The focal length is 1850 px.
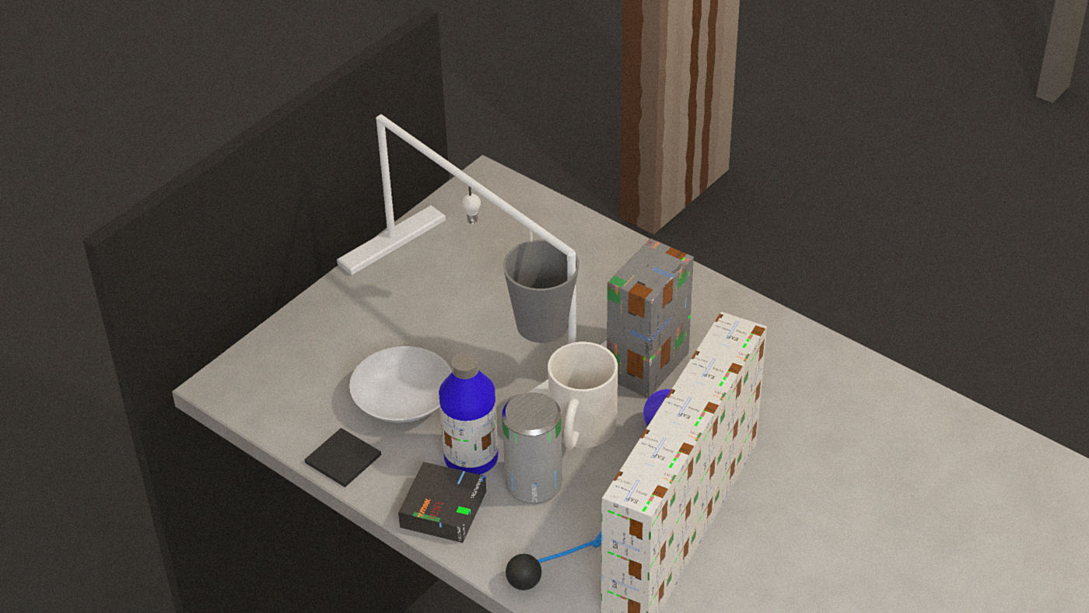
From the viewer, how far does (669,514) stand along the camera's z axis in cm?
191.1

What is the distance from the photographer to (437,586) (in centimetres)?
320.0

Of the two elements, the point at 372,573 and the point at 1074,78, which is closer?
the point at 372,573

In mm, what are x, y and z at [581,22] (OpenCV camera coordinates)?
(89, -681, 4438)

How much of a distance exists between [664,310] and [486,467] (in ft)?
0.92

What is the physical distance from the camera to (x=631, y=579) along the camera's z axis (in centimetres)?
193.3

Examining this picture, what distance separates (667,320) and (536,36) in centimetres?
231.1

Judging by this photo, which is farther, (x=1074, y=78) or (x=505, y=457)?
(x=1074, y=78)

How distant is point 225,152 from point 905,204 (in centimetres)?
201.0

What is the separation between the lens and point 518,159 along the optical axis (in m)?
4.06

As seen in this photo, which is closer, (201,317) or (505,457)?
(505,457)

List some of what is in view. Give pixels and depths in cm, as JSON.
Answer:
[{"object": "cup", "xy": [540, 289], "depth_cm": 211.5}, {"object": "box", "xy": [442, 502], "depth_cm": 208.7}]

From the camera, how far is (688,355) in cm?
229.2

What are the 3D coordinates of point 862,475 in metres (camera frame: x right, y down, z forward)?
(0.368, 0.196, 2.142)

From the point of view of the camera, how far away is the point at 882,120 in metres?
4.14

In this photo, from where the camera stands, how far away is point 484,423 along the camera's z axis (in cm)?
210.2

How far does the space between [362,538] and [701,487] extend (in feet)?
3.50

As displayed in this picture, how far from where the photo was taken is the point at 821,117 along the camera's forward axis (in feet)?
13.61
